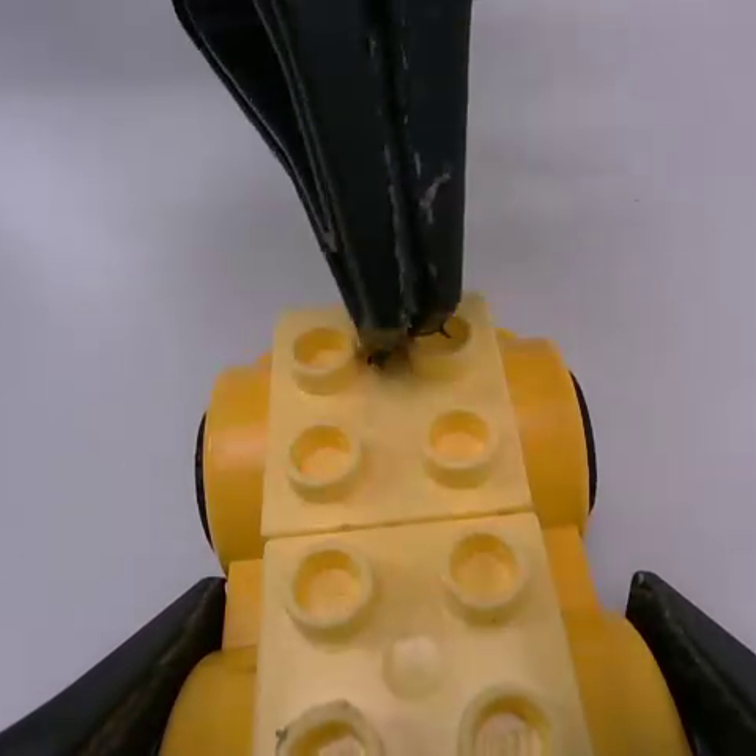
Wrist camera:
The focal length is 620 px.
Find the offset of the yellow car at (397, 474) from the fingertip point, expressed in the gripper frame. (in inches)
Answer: left 0.2 / up 1.1 / back 0.2
